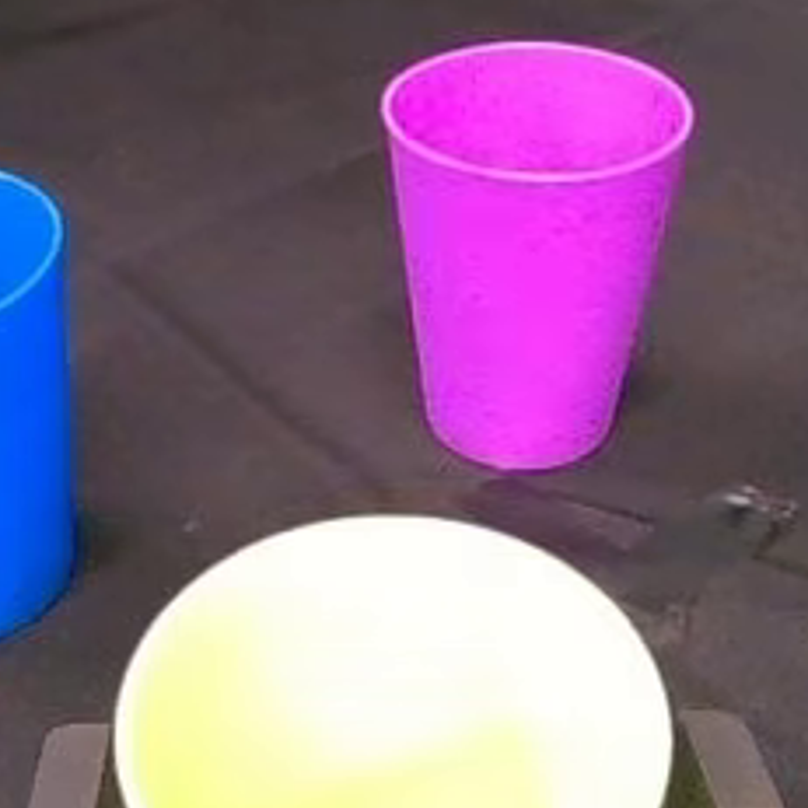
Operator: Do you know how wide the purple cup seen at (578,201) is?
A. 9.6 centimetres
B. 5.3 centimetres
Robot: B
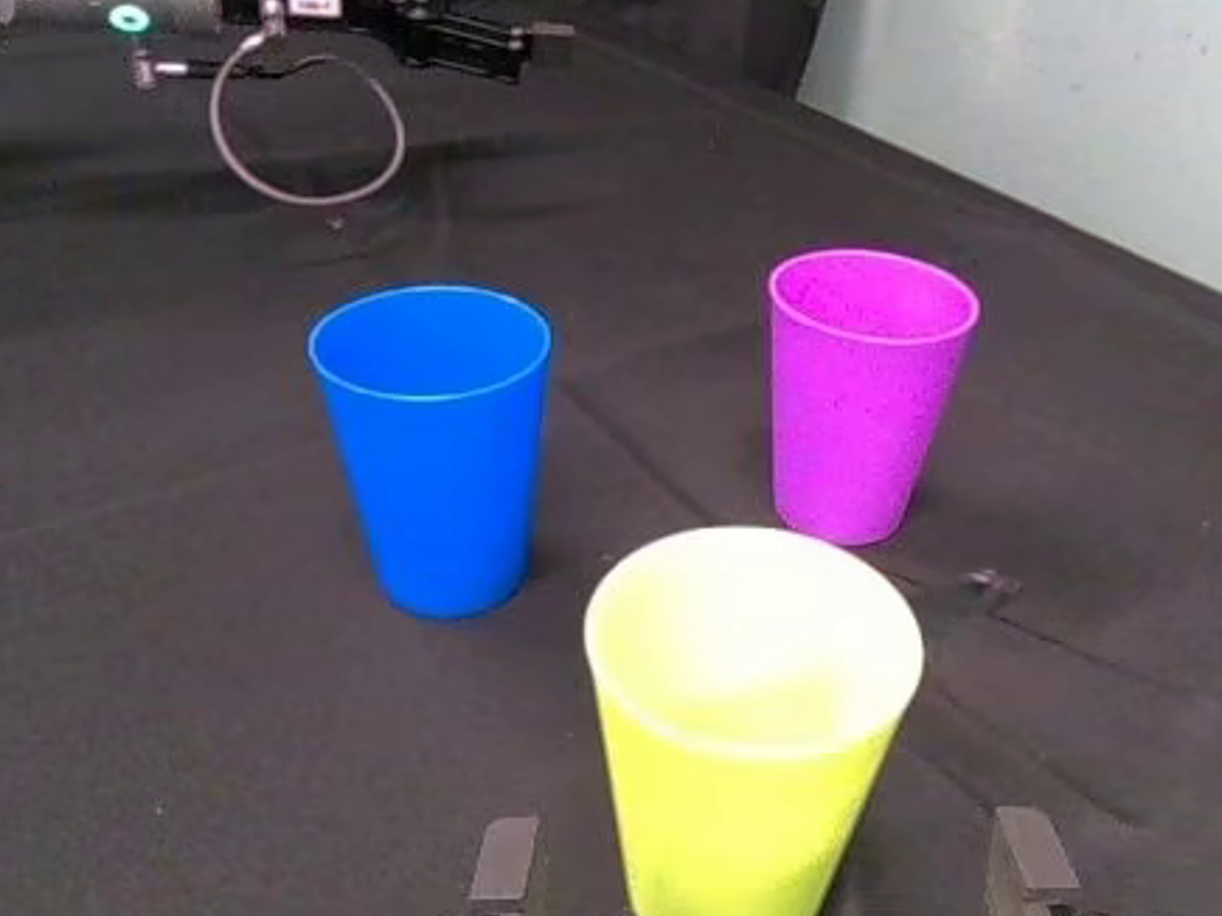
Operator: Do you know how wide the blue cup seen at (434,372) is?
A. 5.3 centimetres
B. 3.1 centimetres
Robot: A
